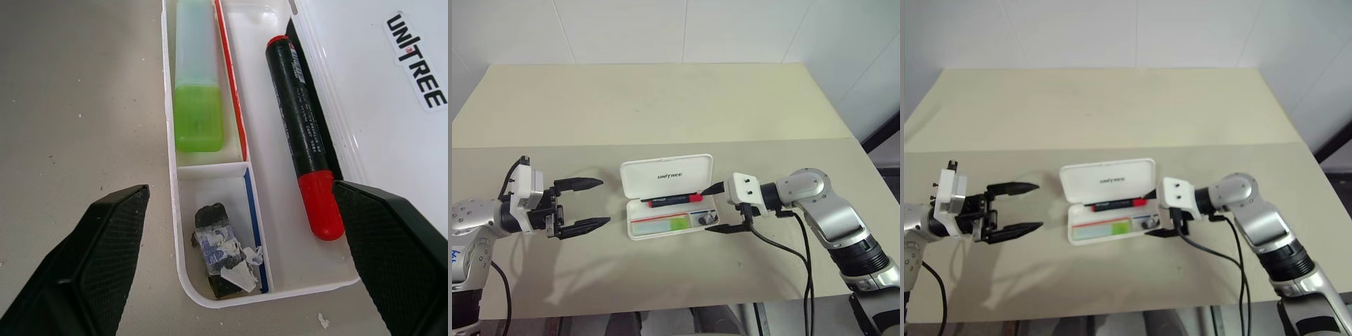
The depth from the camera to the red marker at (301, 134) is 5.8 inches.
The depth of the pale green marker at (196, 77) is 6.2 inches.
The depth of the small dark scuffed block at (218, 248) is 4.8 inches.
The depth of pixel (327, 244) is 5.5 inches.
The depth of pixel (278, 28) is 7.7 inches.
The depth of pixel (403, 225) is 2.6 inches.
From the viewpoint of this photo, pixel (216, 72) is 6.4 inches away.
